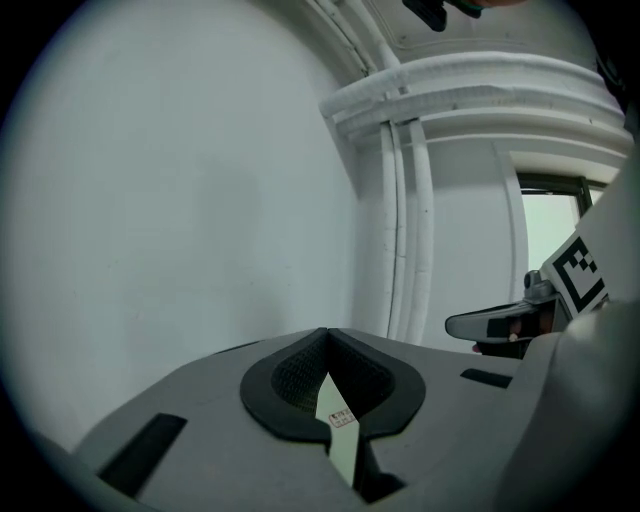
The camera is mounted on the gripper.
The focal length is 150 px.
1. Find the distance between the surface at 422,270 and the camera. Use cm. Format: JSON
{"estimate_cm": 63.8}
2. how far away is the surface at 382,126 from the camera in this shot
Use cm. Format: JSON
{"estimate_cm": 78.4}
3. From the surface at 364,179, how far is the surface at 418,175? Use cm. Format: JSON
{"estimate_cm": 48.5}
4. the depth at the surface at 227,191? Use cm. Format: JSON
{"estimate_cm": 41.9}
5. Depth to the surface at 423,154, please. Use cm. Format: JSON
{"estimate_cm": 64.9}
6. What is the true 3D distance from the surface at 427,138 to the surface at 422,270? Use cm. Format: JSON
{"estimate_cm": 96.3}
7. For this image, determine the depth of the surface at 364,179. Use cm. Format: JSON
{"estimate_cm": 108.8}
